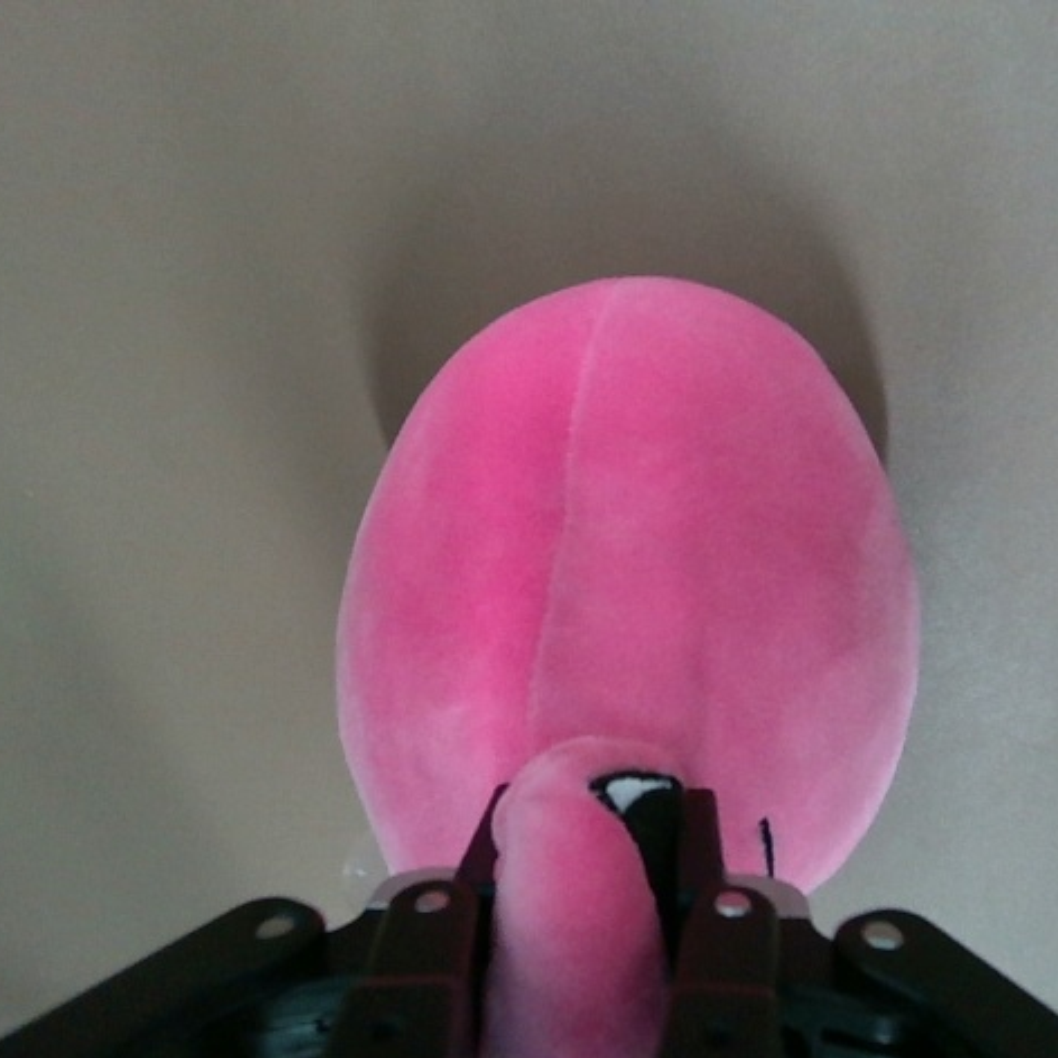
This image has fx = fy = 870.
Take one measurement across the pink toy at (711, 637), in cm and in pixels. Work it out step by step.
Physical span: about 12.6 cm
Opposite edges: (357, 779), (908, 559)
Span in pixels = sqrt((908 - 357)^2 + (779 - 559)^2) = 593 px
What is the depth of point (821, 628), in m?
0.165
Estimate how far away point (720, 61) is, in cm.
20.3
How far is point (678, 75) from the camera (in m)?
0.206
